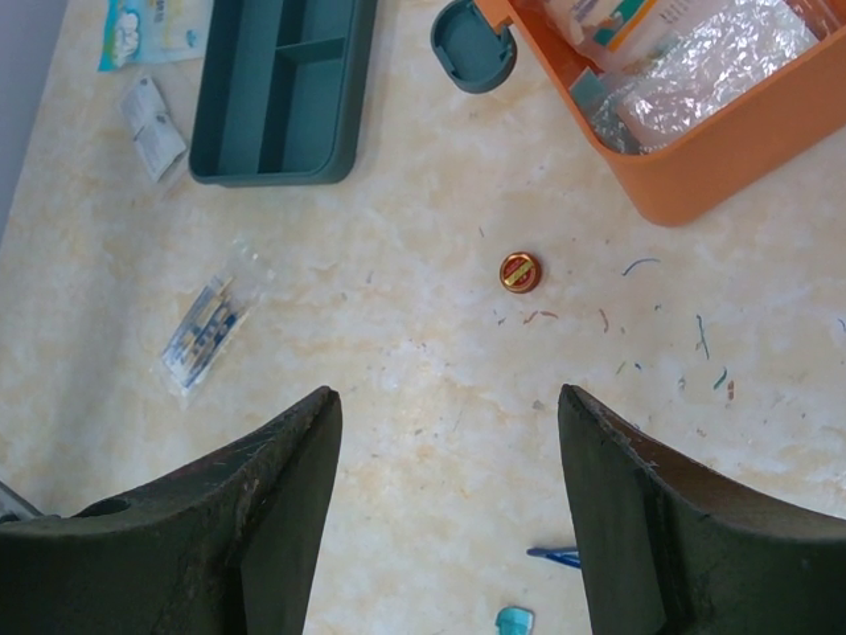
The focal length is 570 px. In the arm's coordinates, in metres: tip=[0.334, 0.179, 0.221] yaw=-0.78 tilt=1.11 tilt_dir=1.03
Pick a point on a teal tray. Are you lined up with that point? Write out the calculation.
Teal tray: at (279, 111)
Where the gripper would land if lowered vertically: (605, 416)
Offset right in the image ≈ -0.243 m
Offset up in the image ≈ 0.242 m
Image right, in the arm's axes = (cos(yaw), sin(yaw)) = (cos(-0.78), sin(-0.78)) = (0.711, -0.703)
Image up, in the arm's axes = (-sin(yaw), cos(yaw)) = (0.703, 0.711)
Move = offset right · image right + offset up · image up = -0.243 · (0.711, -0.703) + 0.242 · (0.703, 0.711) = (-0.003, 0.343) m
Goal = tip + move = (0.334, 0.179) + (-0.003, 0.343) = (0.331, 0.522) m
Length of the move = √((-0.003)² + 0.343²) = 0.343 m
Lined up (within 0.02 m)? 0.343 ≥ 0.02, so no
